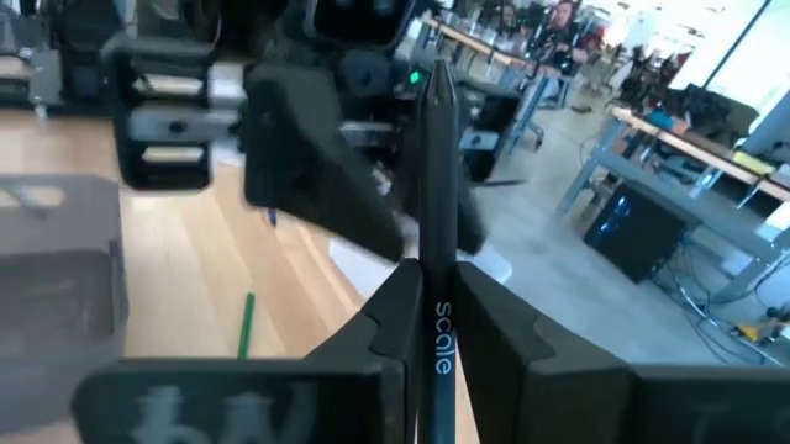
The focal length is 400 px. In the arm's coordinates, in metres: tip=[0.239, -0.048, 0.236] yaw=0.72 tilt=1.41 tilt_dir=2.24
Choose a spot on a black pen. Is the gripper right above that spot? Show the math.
Black pen: pixel (435, 185)
Spot straight below the gripper: (433, 287)
Error right in the image ≈ -0.008 m
Error up in the image ≈ 0.007 m
Image right, in the arm's axes = (cos(yaw), sin(yaw)) = (cos(0.72), sin(0.72)) = (0.752, 0.659)
Image up, in the arm's axes = (-sin(yaw), cos(yaw)) = (-0.659, 0.752)
Move = error right × image right + error up × image up = -0.008 × (0.752, 0.659) + 0.007 × (-0.659, 0.752) = (-0.011, 0.000) m
Goal = tip + move = (0.239, -0.048) + (-0.011, 0.000) = (0.228, -0.048) m
Length of the move = √((-0.011)² + 0.000²) = 0.011 m
Lined up (within 0.02 m)? 0.011 < 0.02, so yes
